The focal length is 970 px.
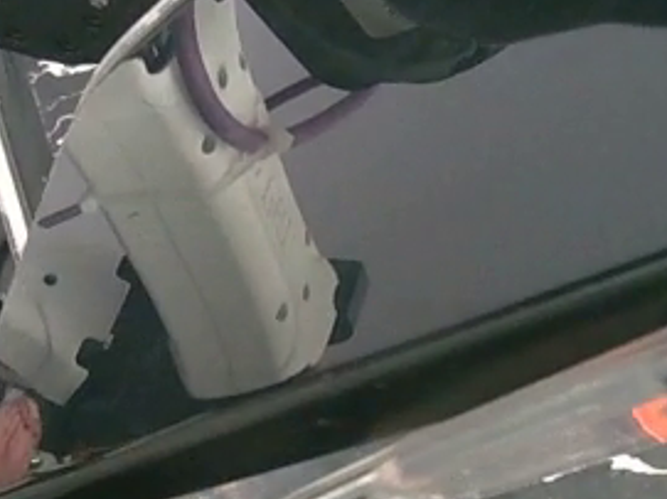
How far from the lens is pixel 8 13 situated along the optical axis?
9.24 inches

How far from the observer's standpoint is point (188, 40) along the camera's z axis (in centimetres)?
11.2

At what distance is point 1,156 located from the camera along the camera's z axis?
62.6 cm

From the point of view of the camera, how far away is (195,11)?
0.113 metres

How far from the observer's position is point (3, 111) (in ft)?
2.118

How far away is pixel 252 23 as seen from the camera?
0.350 feet
